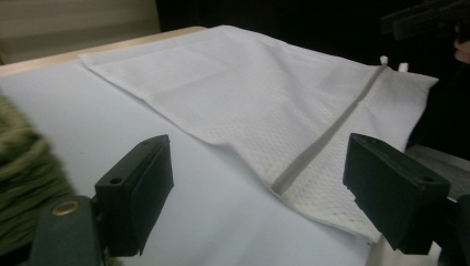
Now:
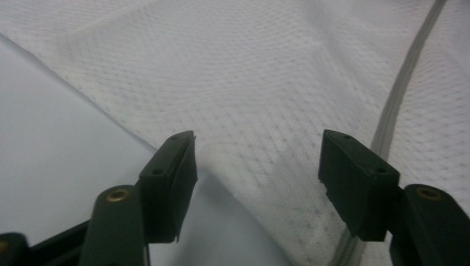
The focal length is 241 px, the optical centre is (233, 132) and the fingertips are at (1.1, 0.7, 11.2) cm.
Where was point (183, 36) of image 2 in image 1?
[218, 95]
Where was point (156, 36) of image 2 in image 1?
[202, 95]
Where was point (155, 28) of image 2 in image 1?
[202, 91]
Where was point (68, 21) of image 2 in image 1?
[157, 86]
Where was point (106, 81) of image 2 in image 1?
[177, 113]
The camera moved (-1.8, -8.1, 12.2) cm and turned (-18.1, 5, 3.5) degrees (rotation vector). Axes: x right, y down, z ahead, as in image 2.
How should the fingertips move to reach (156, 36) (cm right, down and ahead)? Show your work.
Same point in image 1: (202, 95)
Lens distortion: small
Corrected for the turn = (202, 95) rotated by (18.1, -5, -3.5) degrees = (171, 12)
Shift in y = 12 − 36 = -24 px
Pixels from centre = 12 − 132 = -120 px
Depth = (focal length × move down − pixels from centre × move ahead) ÷ shift = (241 × (-8.1) − (-120) × 12.2) ÷ (-24) = (-1952.1 − (-1464)) ÷ (-24) = -488.1 ÷ (-24) = 20.3 cm
Right of the camera = (x − centre x) × depth ÷ focal length = (156 − 233) × 20.3 ÷ 241 = -6.5 cm
Down from the camera = (y − centre y) × depth ÷ focal length = (36 − 132) × 20.3 ÷ 241 = -8.1 cm
From the fingertips = (right, down, depth) − fingertips = (-6.5, -8.1, 20.3) − (1.1, 0.7, 11.2) = (-7.6, -8.8, 9.1) cm
If I closed now, would that point be between the fingertips? no
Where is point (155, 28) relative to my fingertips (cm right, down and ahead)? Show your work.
Same point in image 1: (202, 91)
Lens distortion: small
Corrected for the turn = (202, 91) rotated by (18.1, -5, -3.5) degrees = (170, 7)
Shift in y = 7 − 28 = -21 px
Pixels from centre = 7 − 132 = -125 px
Depth = (focal length × move down − pixels from centre × move ahead) ÷ shift = (241 × (-8.1) − (-125) × 12.2) ÷ (-21) = (-1952.1 − (-1525)) ÷ (-21) = -427.1 ÷ (-21) = 20.3 cm
Right of the camera ≈ -6.6 cm
Down from the camera ≈ -8.9 cm
From the fingertips = (right, down, depth) − fingertips = (-6.6, -8.9, 20.3) − (1.1, 0.7, 11.2) = (-7.7, -9.6, 9.1) cm
If I closed now, would that point be between the fingertips? no
